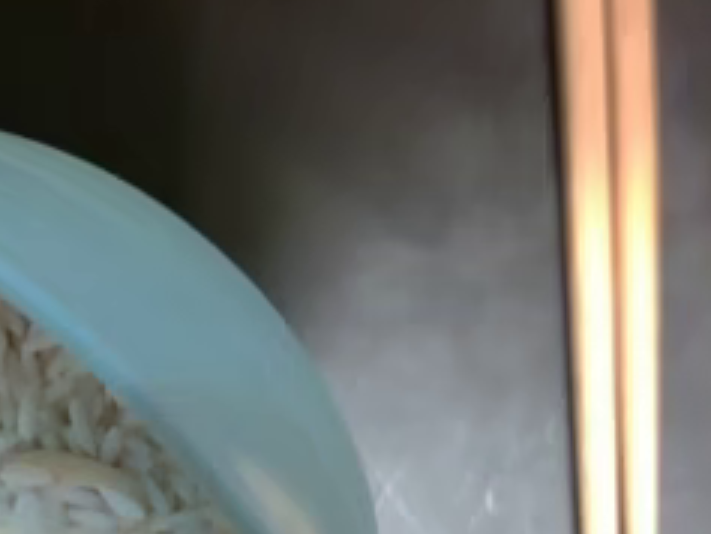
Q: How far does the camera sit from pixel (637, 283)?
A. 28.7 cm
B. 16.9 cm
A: B. 16.9 cm
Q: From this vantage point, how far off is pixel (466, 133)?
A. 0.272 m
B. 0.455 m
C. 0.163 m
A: C. 0.163 m
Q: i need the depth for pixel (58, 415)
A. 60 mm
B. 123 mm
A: B. 123 mm
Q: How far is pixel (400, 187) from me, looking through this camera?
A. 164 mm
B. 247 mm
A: A. 164 mm
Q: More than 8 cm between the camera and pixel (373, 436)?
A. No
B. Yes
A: B. Yes
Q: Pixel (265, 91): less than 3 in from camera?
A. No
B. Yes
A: A. No
